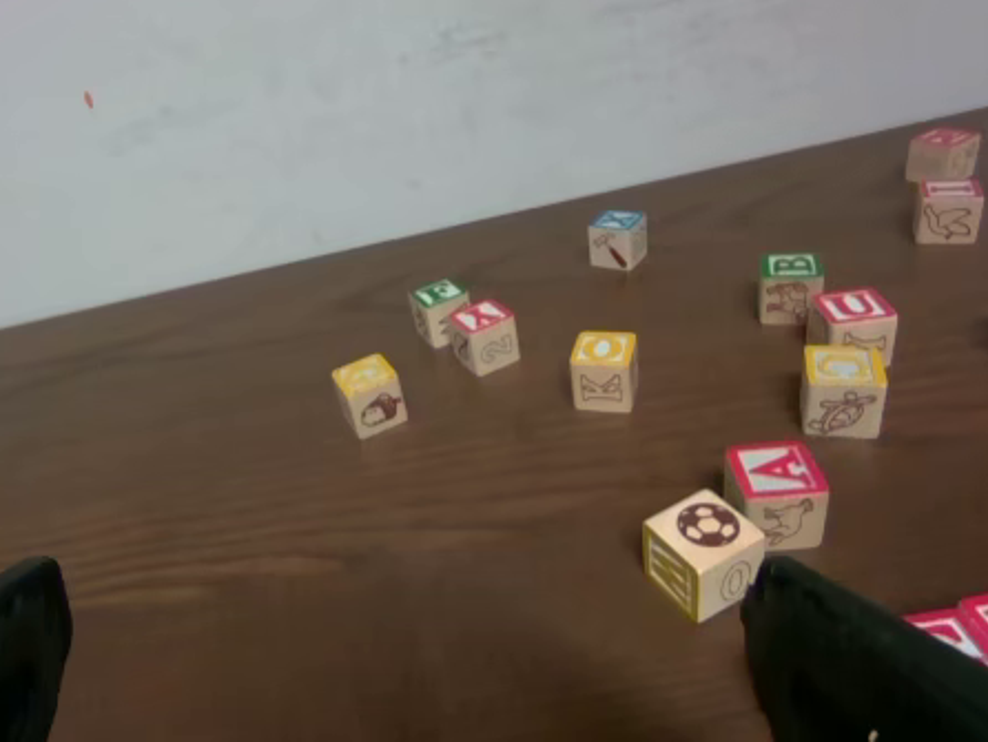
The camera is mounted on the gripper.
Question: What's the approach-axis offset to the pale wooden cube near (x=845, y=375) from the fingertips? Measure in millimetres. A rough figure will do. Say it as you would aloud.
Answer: two hundred five millimetres

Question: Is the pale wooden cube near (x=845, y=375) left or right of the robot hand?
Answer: right

